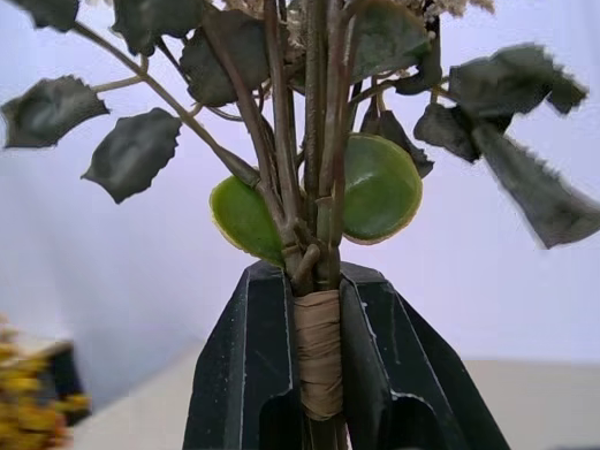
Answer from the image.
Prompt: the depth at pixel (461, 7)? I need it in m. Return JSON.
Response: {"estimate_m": 0.102}

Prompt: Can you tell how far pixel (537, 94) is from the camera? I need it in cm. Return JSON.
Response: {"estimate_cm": 10.3}

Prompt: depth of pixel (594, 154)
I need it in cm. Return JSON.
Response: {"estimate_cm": 51.5}

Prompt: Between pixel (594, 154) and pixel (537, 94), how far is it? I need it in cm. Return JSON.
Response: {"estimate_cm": 49.4}

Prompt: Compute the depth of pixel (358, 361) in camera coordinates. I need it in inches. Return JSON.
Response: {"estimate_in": 2.9}

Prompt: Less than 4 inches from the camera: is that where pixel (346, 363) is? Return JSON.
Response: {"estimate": true}

